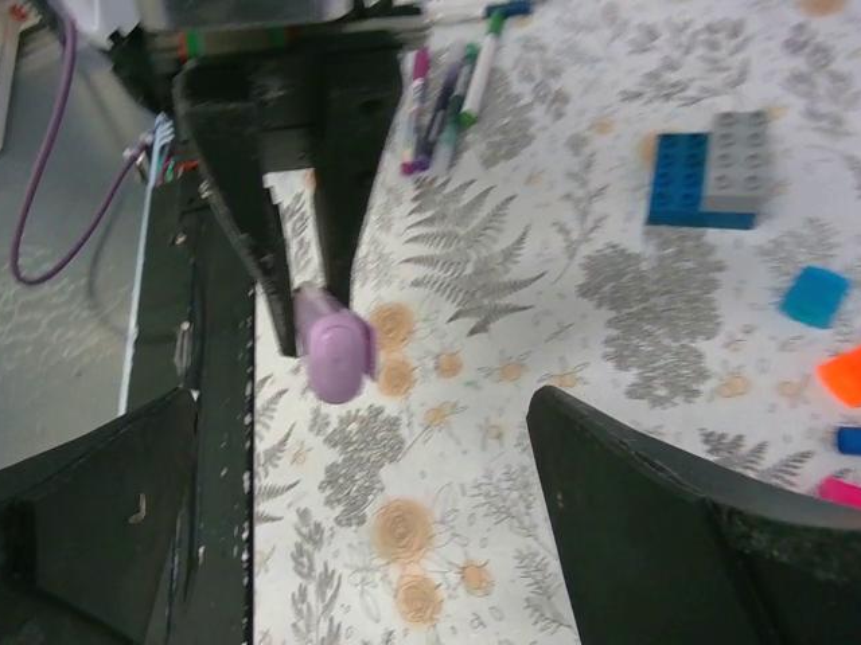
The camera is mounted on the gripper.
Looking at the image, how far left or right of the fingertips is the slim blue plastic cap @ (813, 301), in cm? right 26.1
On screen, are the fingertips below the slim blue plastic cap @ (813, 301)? yes
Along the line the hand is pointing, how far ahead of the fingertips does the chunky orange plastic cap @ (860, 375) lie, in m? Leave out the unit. 0.100
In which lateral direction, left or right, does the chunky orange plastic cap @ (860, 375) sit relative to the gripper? right
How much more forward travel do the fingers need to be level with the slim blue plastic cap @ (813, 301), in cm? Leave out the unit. 14.5
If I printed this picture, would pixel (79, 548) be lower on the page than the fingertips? yes
